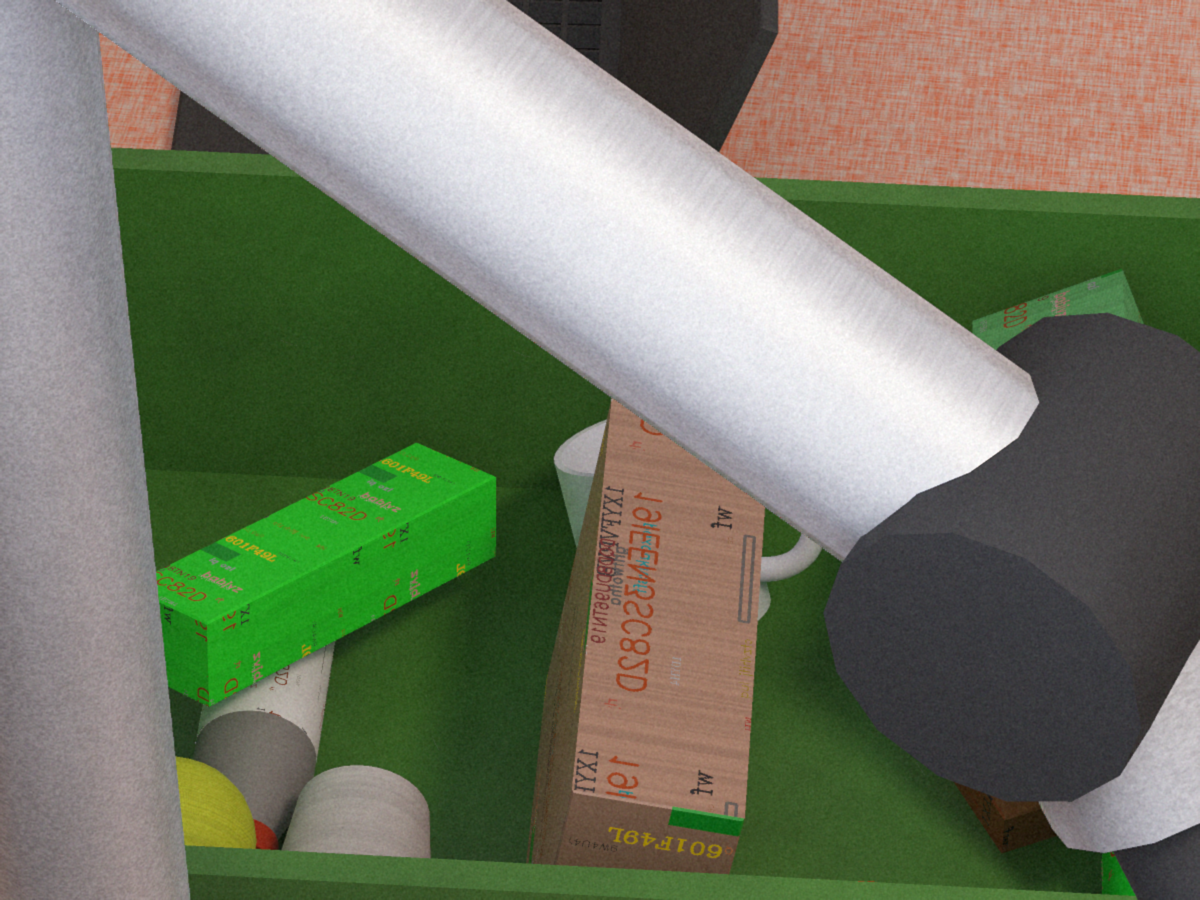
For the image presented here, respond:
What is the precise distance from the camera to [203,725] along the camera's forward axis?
1913 millimetres

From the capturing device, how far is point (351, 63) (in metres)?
1.206

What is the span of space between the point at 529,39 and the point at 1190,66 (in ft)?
3.679

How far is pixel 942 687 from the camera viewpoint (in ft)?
4.014

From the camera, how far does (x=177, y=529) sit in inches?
80.79

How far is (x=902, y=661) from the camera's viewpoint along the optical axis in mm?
1225

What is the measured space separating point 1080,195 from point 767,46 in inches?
5.99

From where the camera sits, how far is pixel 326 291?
6.577ft

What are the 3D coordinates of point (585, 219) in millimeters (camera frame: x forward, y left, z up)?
(1207, 4, 58)

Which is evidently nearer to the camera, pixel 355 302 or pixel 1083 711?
pixel 1083 711

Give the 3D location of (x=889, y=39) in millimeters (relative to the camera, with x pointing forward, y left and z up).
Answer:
(2313, -139, 197)

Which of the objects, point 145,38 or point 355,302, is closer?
point 145,38

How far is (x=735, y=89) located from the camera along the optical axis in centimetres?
202.9

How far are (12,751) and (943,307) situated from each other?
0.657 meters

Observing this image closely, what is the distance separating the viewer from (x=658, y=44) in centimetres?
219.8

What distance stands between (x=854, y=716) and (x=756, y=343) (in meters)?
0.777

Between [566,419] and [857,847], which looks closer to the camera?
[857,847]

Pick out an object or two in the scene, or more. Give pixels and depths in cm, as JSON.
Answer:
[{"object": "box", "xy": [321, 569], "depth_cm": 189.8}]
